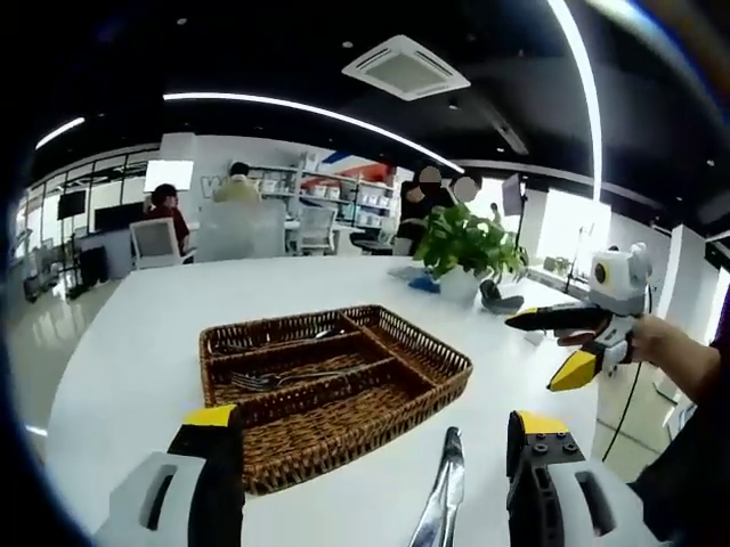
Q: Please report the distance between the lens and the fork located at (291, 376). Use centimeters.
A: 31.1 cm
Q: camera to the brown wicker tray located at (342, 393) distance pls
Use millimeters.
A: 288 mm
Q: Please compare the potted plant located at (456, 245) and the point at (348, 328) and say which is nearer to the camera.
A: the point at (348, 328)
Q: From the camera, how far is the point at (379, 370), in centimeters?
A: 32.0 cm
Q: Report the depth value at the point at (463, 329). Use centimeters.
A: 58.0 cm
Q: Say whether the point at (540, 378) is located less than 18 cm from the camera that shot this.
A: no
